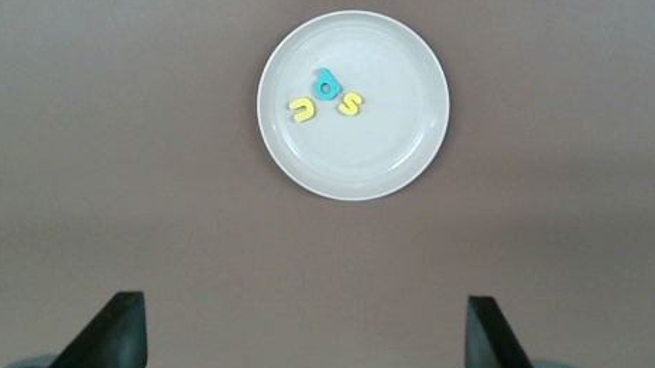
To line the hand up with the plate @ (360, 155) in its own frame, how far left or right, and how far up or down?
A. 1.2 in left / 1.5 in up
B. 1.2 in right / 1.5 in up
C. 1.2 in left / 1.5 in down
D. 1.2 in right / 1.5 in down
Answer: D.
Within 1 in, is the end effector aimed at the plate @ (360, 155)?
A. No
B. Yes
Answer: A.
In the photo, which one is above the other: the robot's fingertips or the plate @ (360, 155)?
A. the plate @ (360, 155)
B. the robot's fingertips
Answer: A.
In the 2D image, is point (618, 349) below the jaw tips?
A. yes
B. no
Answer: A.
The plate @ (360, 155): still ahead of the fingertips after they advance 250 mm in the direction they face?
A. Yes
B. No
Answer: A.
